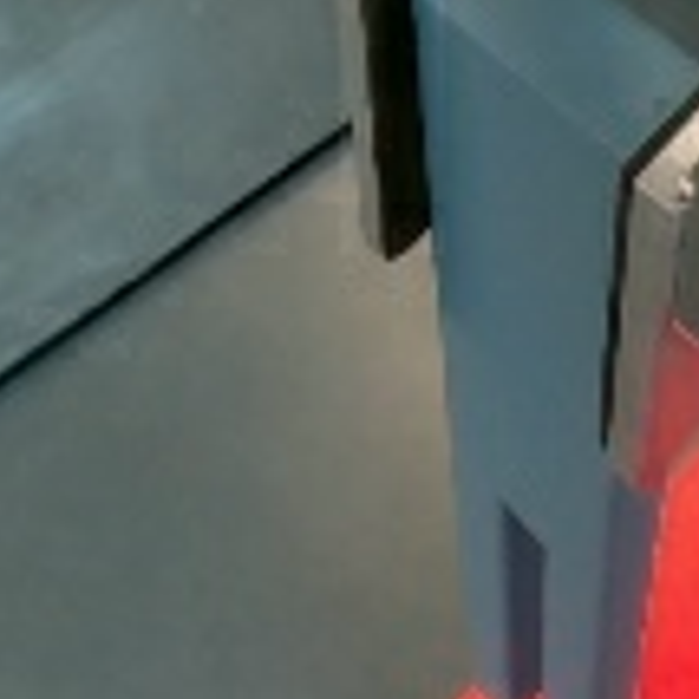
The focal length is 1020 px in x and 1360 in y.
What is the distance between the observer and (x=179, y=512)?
404mm

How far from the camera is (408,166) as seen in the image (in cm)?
14.8

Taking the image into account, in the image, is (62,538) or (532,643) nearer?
(532,643)

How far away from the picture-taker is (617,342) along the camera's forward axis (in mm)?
127

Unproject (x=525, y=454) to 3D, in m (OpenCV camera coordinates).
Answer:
(0.028, 0.012, 0.160)

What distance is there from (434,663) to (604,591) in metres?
0.198

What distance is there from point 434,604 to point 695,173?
270 millimetres

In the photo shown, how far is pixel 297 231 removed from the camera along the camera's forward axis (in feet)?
1.576

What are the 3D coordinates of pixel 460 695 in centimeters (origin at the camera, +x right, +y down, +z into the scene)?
(3.8, 8.9, 34.2)

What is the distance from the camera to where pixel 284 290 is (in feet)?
1.511

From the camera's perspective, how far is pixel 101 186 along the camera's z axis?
47.5 centimetres

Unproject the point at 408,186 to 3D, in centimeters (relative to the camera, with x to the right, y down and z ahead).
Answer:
(0.9, -1.7, 14.9)

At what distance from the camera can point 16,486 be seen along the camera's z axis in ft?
1.396

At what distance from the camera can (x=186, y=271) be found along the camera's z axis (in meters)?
0.477

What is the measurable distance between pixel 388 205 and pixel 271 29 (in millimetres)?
372

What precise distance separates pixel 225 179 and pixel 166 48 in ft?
0.164

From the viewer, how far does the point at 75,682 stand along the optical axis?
37.1 centimetres

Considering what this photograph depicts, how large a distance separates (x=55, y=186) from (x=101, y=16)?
0.062 meters

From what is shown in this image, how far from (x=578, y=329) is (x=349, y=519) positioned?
0.866ft
